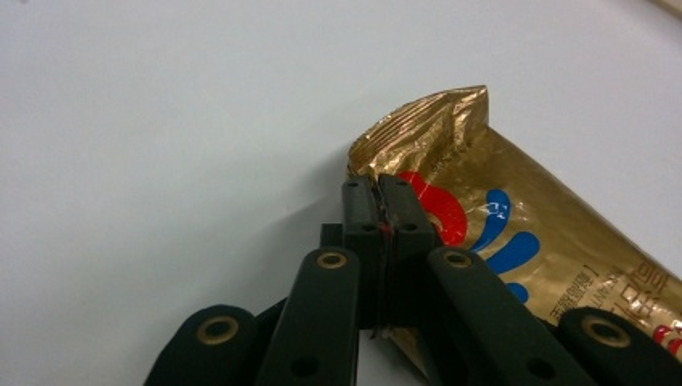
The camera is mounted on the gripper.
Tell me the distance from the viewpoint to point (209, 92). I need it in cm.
Depth: 14.3 cm.

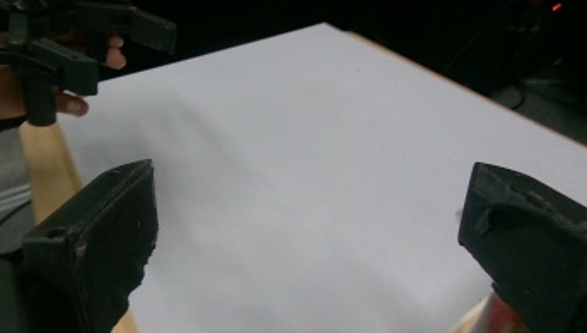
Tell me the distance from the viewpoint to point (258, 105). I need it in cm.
Depth: 49.3 cm.

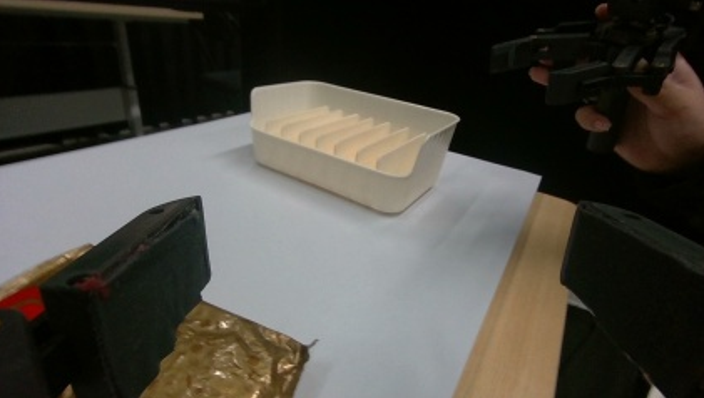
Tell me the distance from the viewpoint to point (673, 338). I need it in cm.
Depth: 6.4 cm.

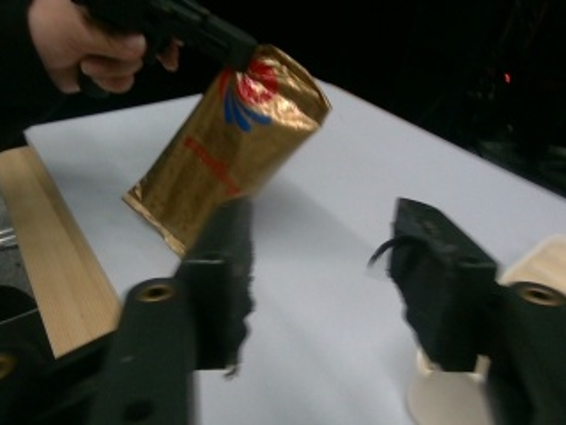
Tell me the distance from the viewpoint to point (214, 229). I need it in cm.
Depth: 8.7 cm.

